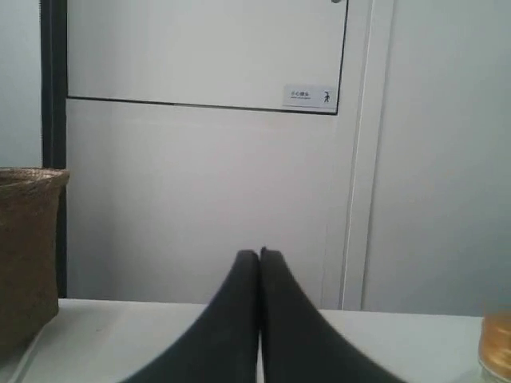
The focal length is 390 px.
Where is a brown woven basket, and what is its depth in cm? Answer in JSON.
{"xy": [23, 254], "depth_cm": 54.1}
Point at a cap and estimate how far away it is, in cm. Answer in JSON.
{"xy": [498, 345], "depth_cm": 41.5}
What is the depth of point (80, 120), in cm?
114.3
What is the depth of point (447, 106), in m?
1.123
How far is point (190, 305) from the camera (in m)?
0.733
